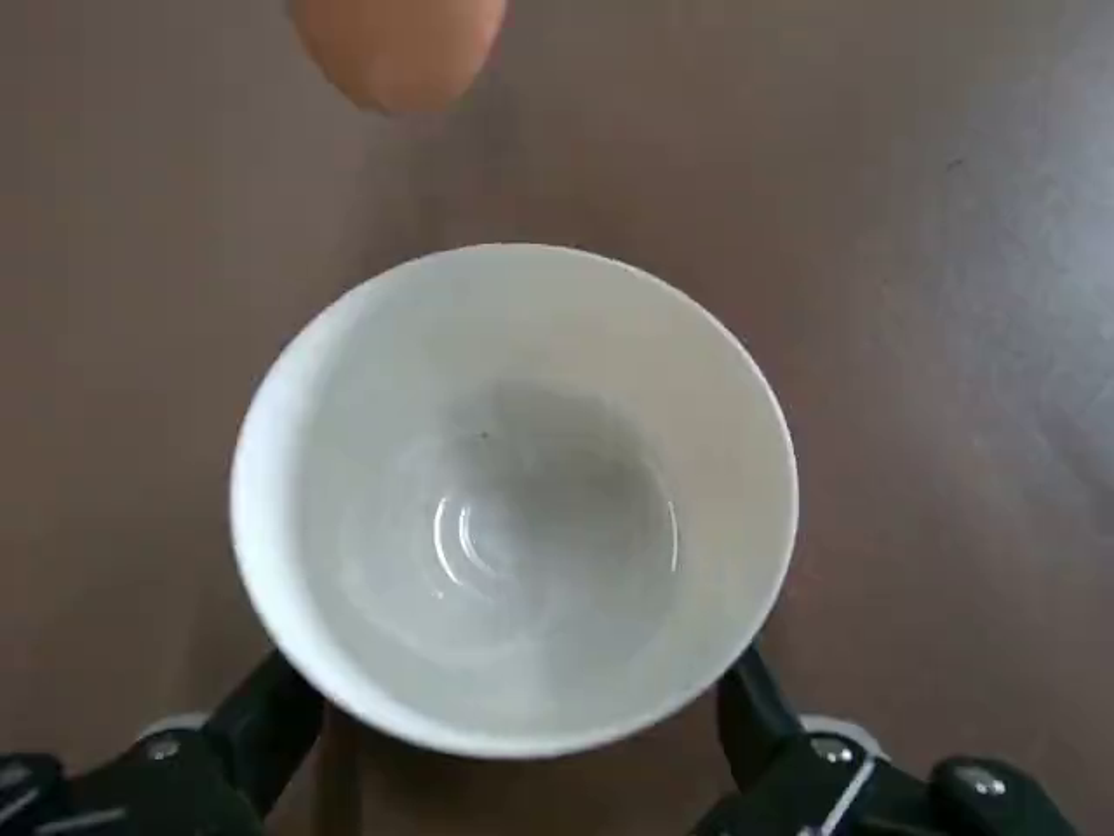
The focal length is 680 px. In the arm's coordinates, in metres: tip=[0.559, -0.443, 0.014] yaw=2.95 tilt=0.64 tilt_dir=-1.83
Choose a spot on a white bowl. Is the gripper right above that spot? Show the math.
White bowl: pixel (516, 474)
Spot straight below the gripper: (524, 654)
Gap right in the picture ≈ -0.004 m
Gap up in the picture ≈ 0.049 m
Picture right, in the arm's axes = (cos(yaw), sin(yaw)) = (cos(2.95), sin(2.95)) = (-0.982, 0.190)
Picture up, in the arm's axes = (-sin(yaw), cos(yaw)) = (-0.190, -0.982)
Move = gap right * picture right + gap up * picture up = -0.004 * (-0.982, 0.190) + 0.049 * (-0.190, -0.982) = (-0.005, -0.049) m
New position = tip + move = (0.559, -0.443) + (-0.005, -0.049) = (0.554, -0.492) m
Length of the move = sqrt((-0.005)^2 + (-0.049)^2) = 0.049 m
Lined up (within 0.02 m)? 0.049 >= 0.02, so no
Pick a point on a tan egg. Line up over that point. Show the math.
Tan egg: pixel (401, 56)
Spot straight below the gripper: (524, 654)
Gap right in the picture ≈ -0.027 m
Gap up in the picture ≈ 0.097 m
Picture right, in the arm's axes = (cos(yaw), sin(yaw)) = (cos(2.95), sin(2.95)) = (-0.982, 0.190)
Picture up, in the arm's axes = (-sin(yaw), cos(yaw)) = (-0.190, -0.982)
Move = gap right * picture right + gap up * picture up = -0.027 * (-0.982, 0.190) + 0.097 * (-0.190, -0.982) = (0.008, -0.100) m
New position = tip + move = (0.559, -0.443) + (0.008, -0.100) = (0.567, -0.543) m
Length of the move = sqrt(0.008^2 + (-0.100)^2) = 0.100 m
Lined up already (within 0.02 m)? 0.100 >= 0.02, so no
